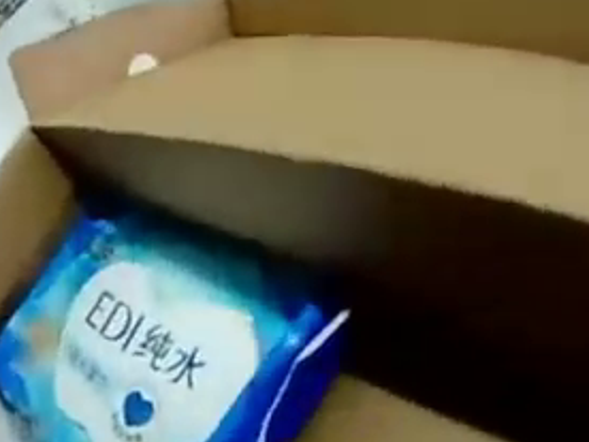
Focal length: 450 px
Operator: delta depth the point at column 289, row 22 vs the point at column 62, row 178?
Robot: About 4.5 centimetres.
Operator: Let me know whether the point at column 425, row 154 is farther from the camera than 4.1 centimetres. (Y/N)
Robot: Y.
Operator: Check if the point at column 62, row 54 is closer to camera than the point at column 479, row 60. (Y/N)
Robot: N.
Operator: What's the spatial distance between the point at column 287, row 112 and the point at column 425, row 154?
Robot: About 4.8 centimetres.
